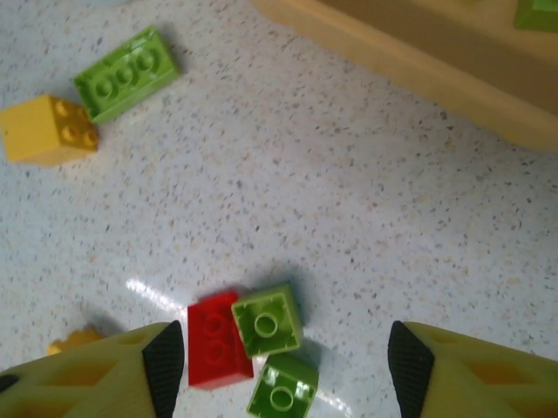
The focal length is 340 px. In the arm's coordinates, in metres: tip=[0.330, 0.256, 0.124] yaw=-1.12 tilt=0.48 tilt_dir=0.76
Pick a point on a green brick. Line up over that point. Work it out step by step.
Green brick: pixel (140, 67)
Where the gripper would land: (314, 269)
Error right in the image ≈ -0.104 m
Error up in the image ≈ 0.126 m
Image right, in the arm's axes = (cos(yaw), sin(yaw)) = (cos(-1.12), sin(-1.12)) = (0.436, -0.900)
Image up, in the arm's axes = (-sin(yaw), cos(yaw)) = (0.900, 0.436)
Move = error right · image right + error up · image up = -0.104 · (0.436, -0.900) + 0.126 · (0.900, 0.436) = (0.068, 0.149) m
Goal = tip + move = (0.330, 0.256) + (0.068, 0.149) = (0.398, 0.405) m
Distance to move = √(0.068² + 0.149²) = 0.164 m
Lined up to begin with (within 0.02 m)? 0.164 ≥ 0.02, so no
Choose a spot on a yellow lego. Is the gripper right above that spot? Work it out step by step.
Yellow lego: pixel (49, 131)
Where the gripper would land: (314, 269)
Error right in the image ≈ -0.151 m
Error up in the image ≈ 0.084 m
Image right, in the arm's axes = (cos(yaw), sin(yaw)) = (cos(-1.12), sin(-1.12)) = (0.436, -0.900)
Image up, in the arm's axes = (-sin(yaw), cos(yaw)) = (0.900, 0.436)
Move = error right · image right + error up · image up = -0.151 · (0.436, -0.900) + 0.084 · (0.900, 0.436) = (0.010, 0.173) m
Goal = tip + move = (0.330, 0.256) + (0.010, 0.173) = (0.340, 0.429) m
Distance to move = √(0.010² + 0.173²) = 0.173 m
Lined up (within 0.02 m)? 0.173 ≥ 0.02, so no
